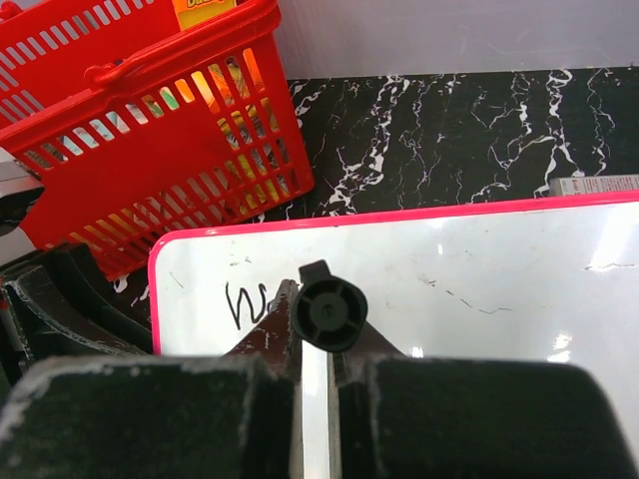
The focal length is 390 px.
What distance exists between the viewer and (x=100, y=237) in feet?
1.443

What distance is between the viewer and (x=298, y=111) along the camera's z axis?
605mm

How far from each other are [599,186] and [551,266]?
23.6 centimetres

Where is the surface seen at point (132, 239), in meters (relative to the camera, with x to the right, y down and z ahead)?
(-0.222, -0.004, 0.452)

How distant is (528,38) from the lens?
0.483 metres

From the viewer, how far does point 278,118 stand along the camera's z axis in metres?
0.387

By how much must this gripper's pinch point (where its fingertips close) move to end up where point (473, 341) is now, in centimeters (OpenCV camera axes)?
(8.0, 3.2, 5.3)

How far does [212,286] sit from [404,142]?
13.71 inches

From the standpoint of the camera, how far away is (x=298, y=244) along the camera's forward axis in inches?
9.23

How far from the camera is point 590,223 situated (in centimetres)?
18.6

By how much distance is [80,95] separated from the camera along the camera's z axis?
0.989 ft

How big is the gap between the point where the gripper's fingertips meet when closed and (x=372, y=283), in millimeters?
77

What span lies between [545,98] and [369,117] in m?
0.221

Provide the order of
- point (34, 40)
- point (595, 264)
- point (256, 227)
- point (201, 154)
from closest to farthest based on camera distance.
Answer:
point (595, 264) < point (256, 227) < point (201, 154) < point (34, 40)

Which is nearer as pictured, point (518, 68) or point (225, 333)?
point (225, 333)

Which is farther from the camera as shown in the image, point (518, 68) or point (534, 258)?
point (518, 68)

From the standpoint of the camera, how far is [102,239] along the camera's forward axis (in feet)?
1.441

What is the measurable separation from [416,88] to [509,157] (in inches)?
7.22

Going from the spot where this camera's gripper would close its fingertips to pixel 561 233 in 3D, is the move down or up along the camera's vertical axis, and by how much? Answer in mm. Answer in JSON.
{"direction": "up", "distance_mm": 25}

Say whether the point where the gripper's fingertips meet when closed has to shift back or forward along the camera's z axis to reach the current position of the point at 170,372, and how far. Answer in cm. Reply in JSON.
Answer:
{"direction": "back", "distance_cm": 11.3}

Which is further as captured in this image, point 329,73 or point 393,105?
point 329,73

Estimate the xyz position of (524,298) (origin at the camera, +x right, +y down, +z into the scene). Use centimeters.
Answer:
(10.2, 2.8, 19.6)

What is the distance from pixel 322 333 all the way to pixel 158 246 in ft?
0.711

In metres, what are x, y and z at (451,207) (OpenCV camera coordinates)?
(0.068, -0.020, 0.208)

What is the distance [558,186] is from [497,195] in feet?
0.199

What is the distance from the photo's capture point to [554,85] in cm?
48.7

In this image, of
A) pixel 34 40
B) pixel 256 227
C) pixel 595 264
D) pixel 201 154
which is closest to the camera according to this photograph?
pixel 595 264
